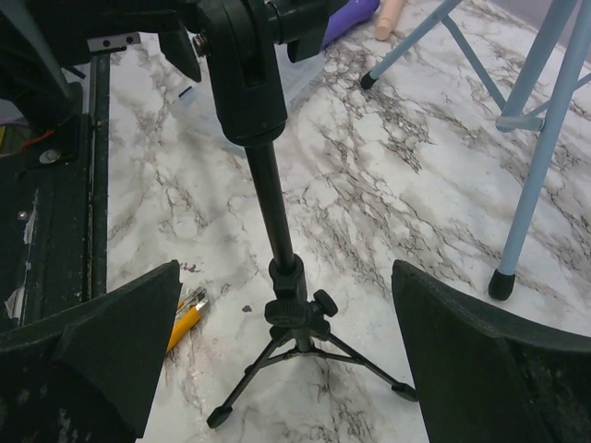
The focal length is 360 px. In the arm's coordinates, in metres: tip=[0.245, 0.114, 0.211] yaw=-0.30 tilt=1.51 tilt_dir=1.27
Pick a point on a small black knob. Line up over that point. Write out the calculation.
Small black knob: at (329, 308)
Where the gripper would land: (292, 314)
Gap right in the picture ≈ 0.021 m
Gap up in the picture ≈ 0.035 m
Picture right, in the arm's axes = (cos(yaw), sin(yaw)) = (cos(-0.30), sin(-0.30)) = (0.955, -0.296)
Picture up, in the arm's axes = (-sin(yaw), cos(yaw)) = (0.296, 0.955)
Move = gap right × picture right + gap up × picture up = 0.021 × (0.955, -0.296) + 0.035 × (0.296, 0.955) = (0.030, 0.027) m
New position = tip + move = (0.245, 0.114) + (0.030, 0.027) = (0.275, 0.141) m
Length of the move = √(0.030² + 0.027²) = 0.040 m
Already lined up (within 0.02 m)? 0.040 ≥ 0.02, so no
